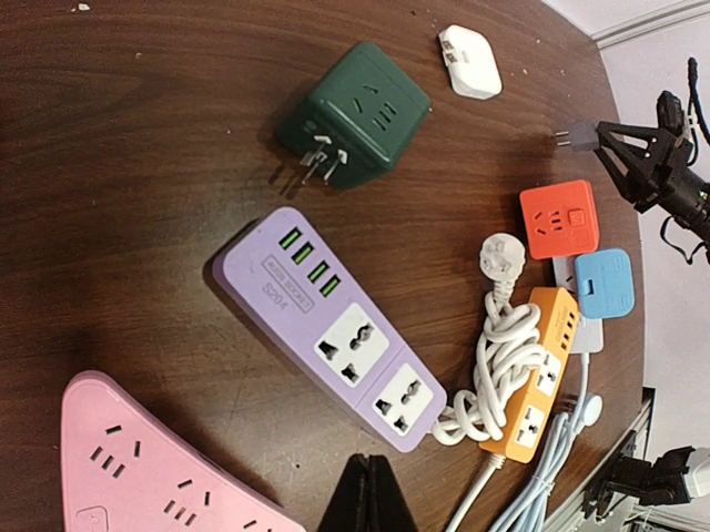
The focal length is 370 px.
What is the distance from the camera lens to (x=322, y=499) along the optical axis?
21.0cm

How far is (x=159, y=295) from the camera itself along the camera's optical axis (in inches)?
6.63

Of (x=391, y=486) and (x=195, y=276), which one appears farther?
(x=195, y=276)

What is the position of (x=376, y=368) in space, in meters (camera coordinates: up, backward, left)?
(-0.050, -0.198, -0.007)

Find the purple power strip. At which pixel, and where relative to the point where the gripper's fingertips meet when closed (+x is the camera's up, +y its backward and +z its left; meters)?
(333, 327), offset (0.027, -0.093, 0.017)

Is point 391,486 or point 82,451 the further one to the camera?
point 82,451

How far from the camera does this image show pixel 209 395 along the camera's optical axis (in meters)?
0.18

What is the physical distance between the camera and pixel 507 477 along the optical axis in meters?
0.31

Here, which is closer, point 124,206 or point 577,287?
point 124,206

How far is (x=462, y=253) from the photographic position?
27.8 centimetres

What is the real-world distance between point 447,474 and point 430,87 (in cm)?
31.2

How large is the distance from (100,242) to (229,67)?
12.3 centimetres

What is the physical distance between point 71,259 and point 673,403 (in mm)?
895

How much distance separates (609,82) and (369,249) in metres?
0.63

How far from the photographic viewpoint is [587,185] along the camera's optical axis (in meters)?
0.26

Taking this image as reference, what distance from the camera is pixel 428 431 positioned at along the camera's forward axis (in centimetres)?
23.6

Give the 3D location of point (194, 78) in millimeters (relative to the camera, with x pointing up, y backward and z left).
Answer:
(113, -177, 96)

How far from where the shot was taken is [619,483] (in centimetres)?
41.9
